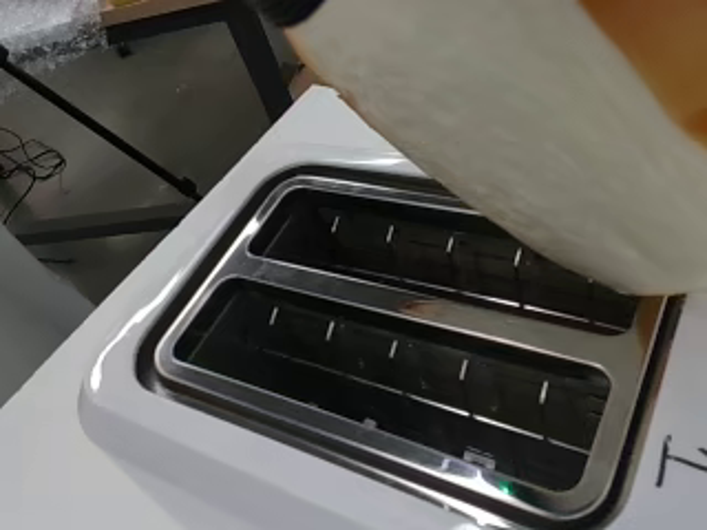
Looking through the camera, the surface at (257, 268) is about 9.6in away.
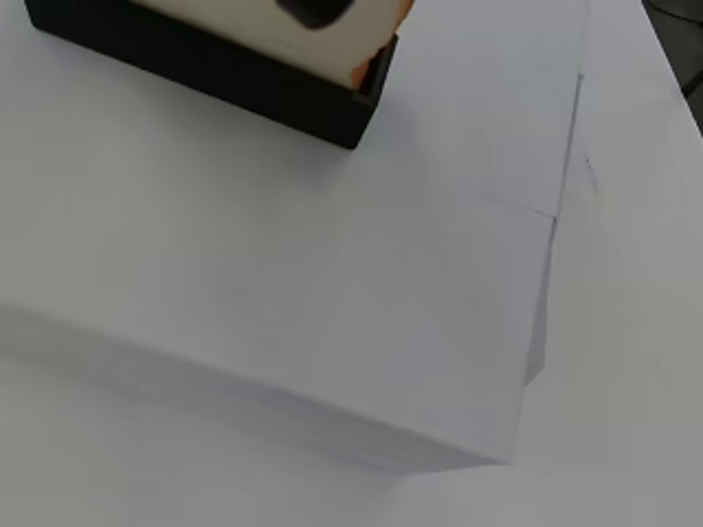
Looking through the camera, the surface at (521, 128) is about 10.5in away.
